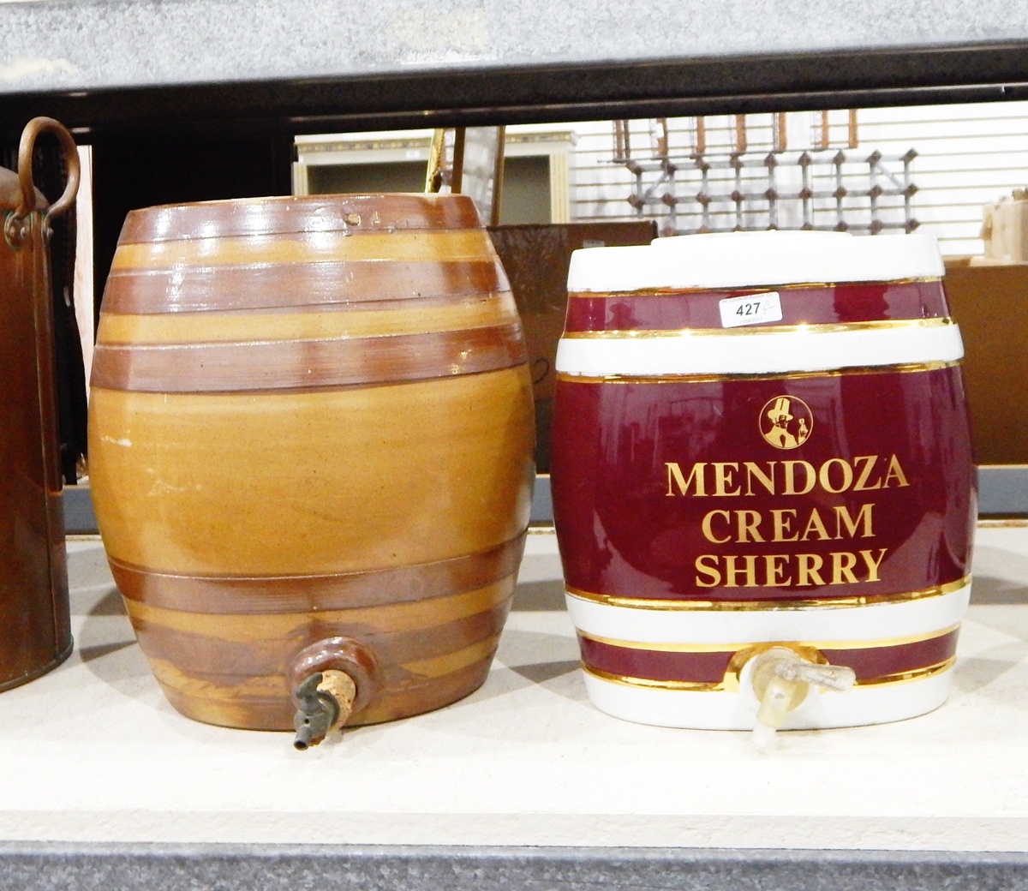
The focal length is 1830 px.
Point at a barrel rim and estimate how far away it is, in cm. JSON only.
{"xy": [297, 217], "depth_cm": 108.4}
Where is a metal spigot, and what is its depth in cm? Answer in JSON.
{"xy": [322, 706], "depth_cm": 106.9}
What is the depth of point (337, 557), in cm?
109.7
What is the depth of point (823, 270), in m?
1.064
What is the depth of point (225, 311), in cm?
108.0
